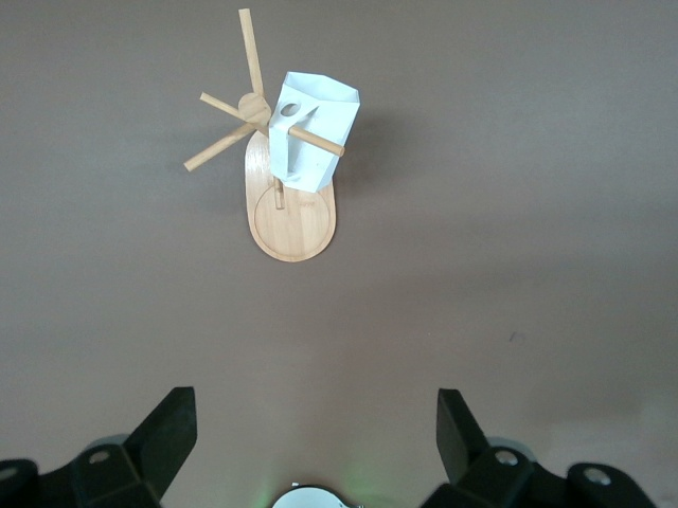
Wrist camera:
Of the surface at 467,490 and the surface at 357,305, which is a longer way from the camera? The surface at 357,305
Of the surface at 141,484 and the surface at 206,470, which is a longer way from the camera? The surface at 206,470
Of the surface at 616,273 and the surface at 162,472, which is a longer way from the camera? The surface at 616,273
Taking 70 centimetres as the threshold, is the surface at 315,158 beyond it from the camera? No
